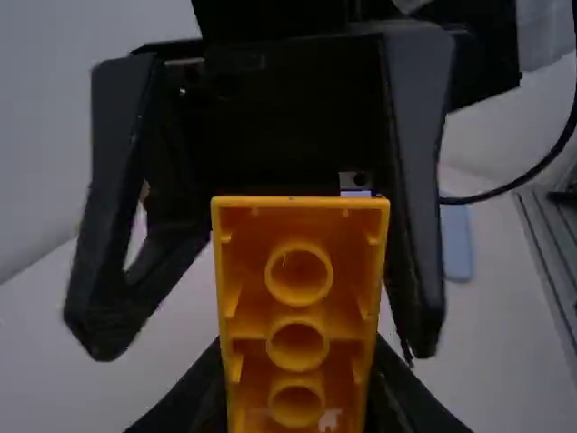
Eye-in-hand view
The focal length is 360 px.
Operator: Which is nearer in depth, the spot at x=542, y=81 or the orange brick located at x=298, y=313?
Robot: orange brick located at x=298, y=313
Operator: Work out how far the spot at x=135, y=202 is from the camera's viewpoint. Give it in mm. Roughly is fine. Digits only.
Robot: 81
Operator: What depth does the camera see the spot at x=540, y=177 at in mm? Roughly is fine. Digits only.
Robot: 823
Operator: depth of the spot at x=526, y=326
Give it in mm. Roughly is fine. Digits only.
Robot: 486
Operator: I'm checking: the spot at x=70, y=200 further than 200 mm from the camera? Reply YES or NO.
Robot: YES.
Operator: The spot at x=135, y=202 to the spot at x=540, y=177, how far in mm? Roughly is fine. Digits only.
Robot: 979
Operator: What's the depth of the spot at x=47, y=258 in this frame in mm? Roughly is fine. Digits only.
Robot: 462
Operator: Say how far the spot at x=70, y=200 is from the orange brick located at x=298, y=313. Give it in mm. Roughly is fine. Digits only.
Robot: 532
